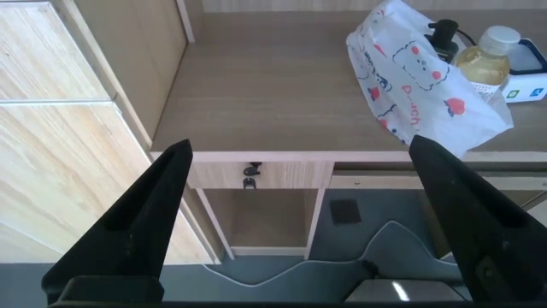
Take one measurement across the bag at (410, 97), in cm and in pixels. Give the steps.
Actual size ≈ 14.1 cm
Edges: (382, 124), (447, 64)
Size in pixels = √((447 - 382)² + (124 - 64)²) = 88 px
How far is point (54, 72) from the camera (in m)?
0.324
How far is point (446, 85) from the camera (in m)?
0.366
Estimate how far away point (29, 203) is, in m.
0.571
